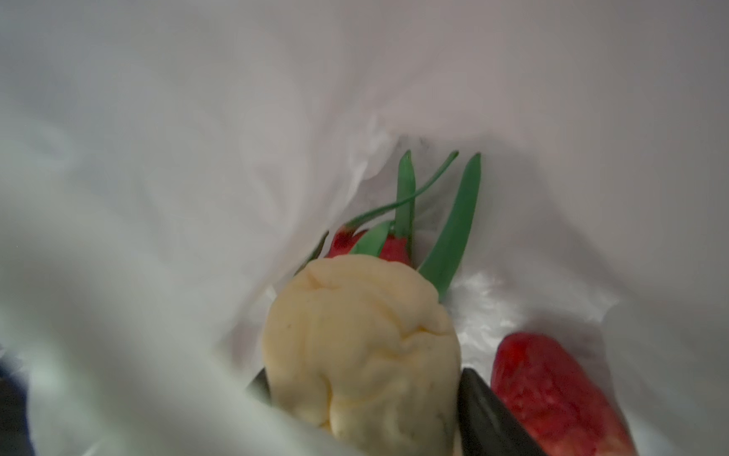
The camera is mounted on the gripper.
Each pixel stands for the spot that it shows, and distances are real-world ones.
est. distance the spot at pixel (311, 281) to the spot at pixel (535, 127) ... 6 inches.
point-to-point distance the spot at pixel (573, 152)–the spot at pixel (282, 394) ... 7 inches.
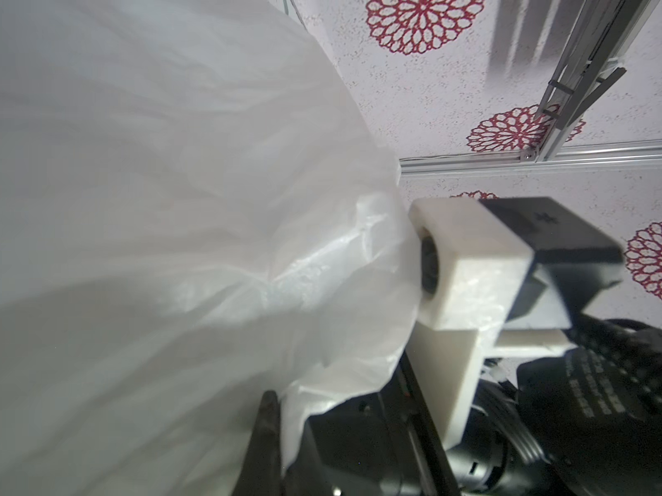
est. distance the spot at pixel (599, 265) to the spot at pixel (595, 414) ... 4 inches.
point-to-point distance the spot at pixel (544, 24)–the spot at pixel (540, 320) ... 23 inches.
